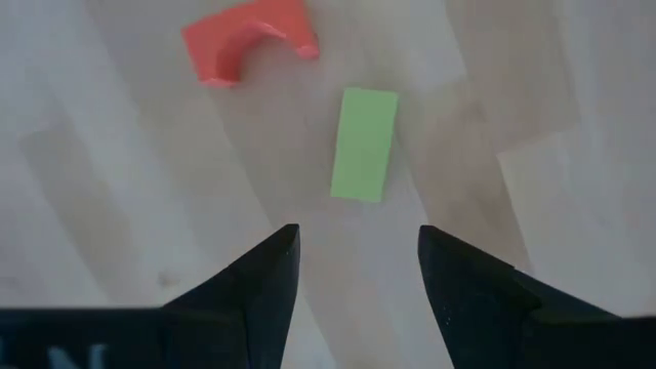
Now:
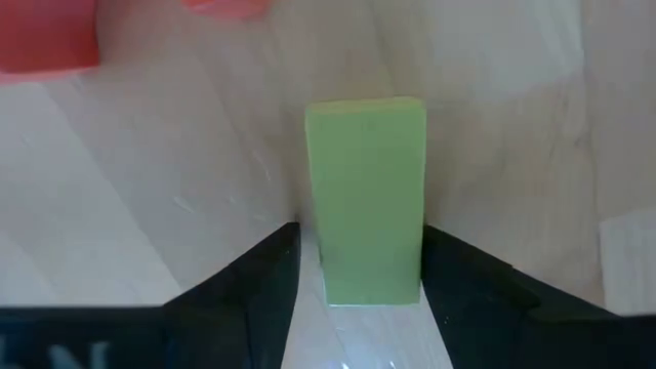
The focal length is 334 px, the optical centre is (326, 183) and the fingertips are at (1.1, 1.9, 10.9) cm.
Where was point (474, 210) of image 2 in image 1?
[424, 152]
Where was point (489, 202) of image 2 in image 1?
[432, 147]
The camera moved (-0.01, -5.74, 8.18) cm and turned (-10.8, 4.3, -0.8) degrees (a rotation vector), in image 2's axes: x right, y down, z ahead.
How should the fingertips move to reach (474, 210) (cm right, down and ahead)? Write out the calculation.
In image 1: (424, 152)
Lens distortion: small
With the camera's turn undone = (424, 152) rotated by (10.8, -4.3, 0.8) degrees = (401, 89)
Shift in y = 89 - 210 = -121 px
Pixels from centre = 89 - 183 = -94 px
Depth = (focal length * move down - pixels from centre * move ahead) / shift = (334 * (-5.74) - (-94) * 8.18) / (-121) = (-1917.16 - (-768.92)) / (-121) = -1148.24 / (-121) = 9.5 cm
Right of the camera = (x - centre x) * depth / focal length = (474 - 326) * 9.5 / 334 = 4.2 cm
Down from the camera = (y - centre y) * depth / focal length = (210 - 183) * 9.5 / 334 = 0.8 cm
From the fingertips = (right, down, depth) - fingertips = (4.2, 0.8, 9.5) - (1.1, 1.9, 10.9) = (3.1, -1.1, -1.4) cm
Would the fingertips close on that exact spot? maybe
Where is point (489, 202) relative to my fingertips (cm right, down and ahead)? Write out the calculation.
In image 1: (432, 147)
Lens distortion: small
With the camera's turn undone = (432, 147) rotated by (10.8, -4.3, 0.8) degrees = (409, 84)
Shift in y = 84 - 202 = -118 px
Pixels from centre = 84 - 183 = -99 px
Depth = (focal length * move down - pixels from centre * move ahead) / shift = (334 * (-5.74) - (-99) * 8.18) / (-118) = (-1917.16 - (-809.82)) / (-118) = -1107.34 / (-118) = 9.4 cm
Right of the camera = (x - centre x) * depth / focal length = (489 - 326) * 9.4 / 334 = 4.6 cm
Down from the camera = (y - centre y) * depth / focal length = (202 - 183) * 9.4 / 334 = 0.5 cm
From the fingertips = (right, down, depth) - fingertips = (4.6, 0.5, 9.4) - (1.1, 1.9, 10.9) = (3.5, -1.4, -1.5) cm
Would the fingertips close on that exact spot? maybe
